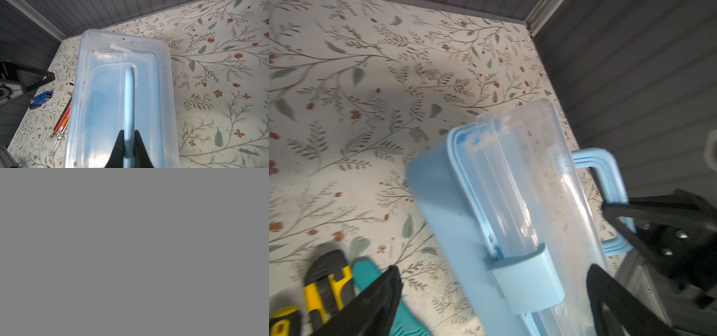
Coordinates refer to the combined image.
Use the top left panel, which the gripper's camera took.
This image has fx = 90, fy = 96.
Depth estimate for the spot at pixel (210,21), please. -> ~29.5 cm
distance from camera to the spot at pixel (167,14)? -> ~37.9 cm
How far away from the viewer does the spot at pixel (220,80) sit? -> ~23.0 cm
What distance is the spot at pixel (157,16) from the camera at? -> ~39.8 cm
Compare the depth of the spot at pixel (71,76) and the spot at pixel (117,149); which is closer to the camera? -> the spot at pixel (117,149)
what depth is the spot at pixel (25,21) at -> ~58.5 cm
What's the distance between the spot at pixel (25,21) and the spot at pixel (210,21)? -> ~96.5 cm
